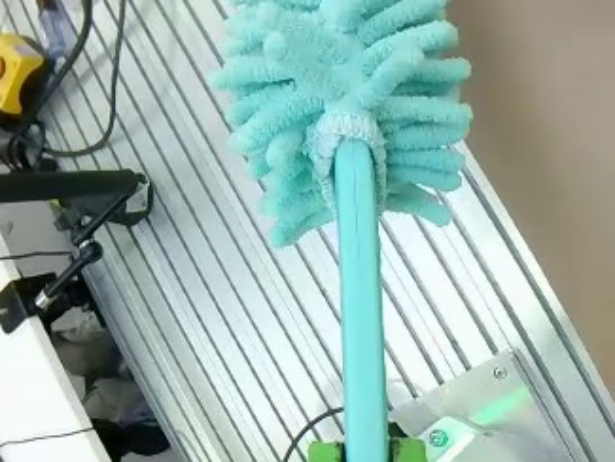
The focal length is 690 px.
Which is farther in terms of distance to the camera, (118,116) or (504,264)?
(118,116)

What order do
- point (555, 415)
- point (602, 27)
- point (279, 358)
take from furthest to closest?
point (279, 358)
point (555, 415)
point (602, 27)

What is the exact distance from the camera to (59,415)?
0.70 metres

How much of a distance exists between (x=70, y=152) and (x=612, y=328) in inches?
25.30

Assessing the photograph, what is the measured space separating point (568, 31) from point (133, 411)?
2.125 ft

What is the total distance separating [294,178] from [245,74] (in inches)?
1.17

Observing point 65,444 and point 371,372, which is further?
point 65,444

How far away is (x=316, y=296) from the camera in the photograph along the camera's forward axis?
2.144ft

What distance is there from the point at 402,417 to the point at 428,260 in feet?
0.49

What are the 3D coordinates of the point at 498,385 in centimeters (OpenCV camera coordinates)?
(16.6, 13.3, 56.7)

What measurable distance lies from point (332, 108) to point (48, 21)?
29.24 inches

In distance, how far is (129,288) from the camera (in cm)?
77.0

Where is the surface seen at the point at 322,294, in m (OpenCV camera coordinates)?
(0.014, 0.060, 0.650)

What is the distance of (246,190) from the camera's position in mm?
679

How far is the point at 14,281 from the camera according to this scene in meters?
0.72

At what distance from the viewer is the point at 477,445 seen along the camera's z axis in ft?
1.78

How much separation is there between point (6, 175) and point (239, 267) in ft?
0.90

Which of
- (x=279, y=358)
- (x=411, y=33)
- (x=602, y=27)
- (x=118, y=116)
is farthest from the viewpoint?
(x=118, y=116)

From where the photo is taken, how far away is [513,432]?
22.13 inches

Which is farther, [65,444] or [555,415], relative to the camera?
[65,444]

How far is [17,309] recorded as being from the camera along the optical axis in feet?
2.35

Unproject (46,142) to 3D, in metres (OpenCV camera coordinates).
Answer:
(-0.330, -0.114, 0.820)

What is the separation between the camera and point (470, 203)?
571 millimetres
